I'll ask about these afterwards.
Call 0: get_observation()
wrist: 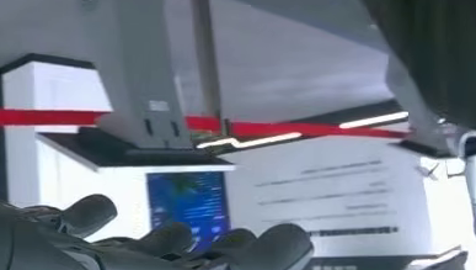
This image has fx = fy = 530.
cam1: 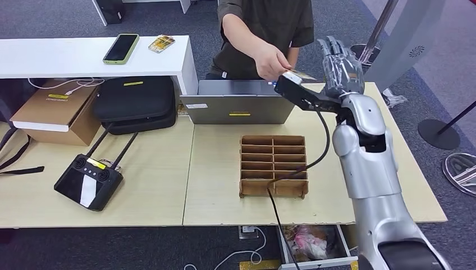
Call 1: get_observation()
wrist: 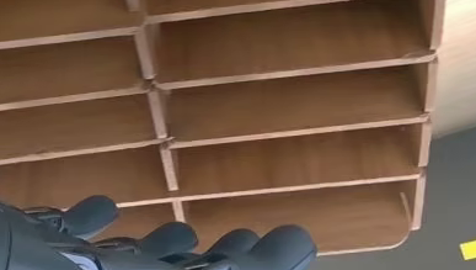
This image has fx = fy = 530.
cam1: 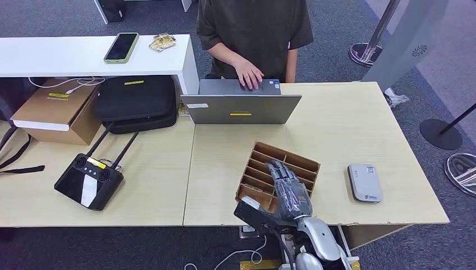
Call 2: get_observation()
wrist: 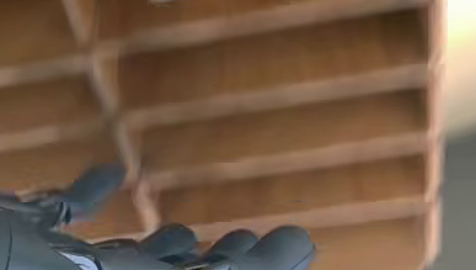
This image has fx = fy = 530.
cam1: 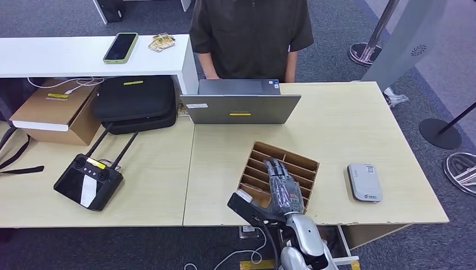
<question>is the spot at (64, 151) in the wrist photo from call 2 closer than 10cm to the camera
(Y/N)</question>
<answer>N</answer>
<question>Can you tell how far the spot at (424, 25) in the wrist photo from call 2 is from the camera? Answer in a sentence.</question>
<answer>The spot at (424, 25) in the wrist photo from call 2 has a depth from the camera of 16cm.</answer>
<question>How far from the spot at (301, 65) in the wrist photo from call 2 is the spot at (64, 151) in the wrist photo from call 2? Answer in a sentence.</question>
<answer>The straight-line distance between the spot at (64, 151) in the wrist photo from call 2 and the spot at (301, 65) in the wrist photo from call 2 is 9cm.</answer>
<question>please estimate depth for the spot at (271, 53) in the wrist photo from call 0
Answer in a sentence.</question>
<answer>Relative to the camera, the spot at (271, 53) in the wrist photo from call 0 sits at a depth of 425cm.</answer>
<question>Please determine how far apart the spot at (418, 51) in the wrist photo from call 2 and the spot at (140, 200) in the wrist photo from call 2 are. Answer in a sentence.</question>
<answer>The Euclidean distance from the spot at (418, 51) in the wrist photo from call 2 to the spot at (140, 200) in the wrist photo from call 2 measures 11cm.</answer>
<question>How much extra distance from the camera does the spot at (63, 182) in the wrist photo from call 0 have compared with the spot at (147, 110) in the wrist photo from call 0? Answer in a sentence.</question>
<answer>From the viewpoint, the spot at (63, 182) in the wrist photo from call 0 is farther than the spot at (147, 110) in the wrist photo from call 0 by approximately 193cm.</answer>
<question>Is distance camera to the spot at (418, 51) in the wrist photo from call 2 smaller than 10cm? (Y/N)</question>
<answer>N</answer>
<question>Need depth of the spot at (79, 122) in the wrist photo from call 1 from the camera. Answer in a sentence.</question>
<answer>Relative to the camera, the spot at (79, 122) in the wrist photo from call 1 sits at a depth of 22cm.</answer>
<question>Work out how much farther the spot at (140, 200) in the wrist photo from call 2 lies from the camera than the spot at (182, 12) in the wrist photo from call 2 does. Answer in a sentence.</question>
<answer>The additional distance from the camera to the spot at (140, 200) in the wrist photo from call 2, beyond the spot at (182, 12) in the wrist photo from call 2, is 3cm.</answer>
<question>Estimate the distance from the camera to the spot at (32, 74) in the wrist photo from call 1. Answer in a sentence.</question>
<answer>The picture puts the spot at (32, 74) in the wrist photo from call 1 at a depth of 20cm.</answer>
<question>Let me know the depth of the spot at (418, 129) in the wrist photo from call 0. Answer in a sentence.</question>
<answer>The range from the camera to the spot at (418, 129) in the wrist photo from call 0 is 335cm.</answer>
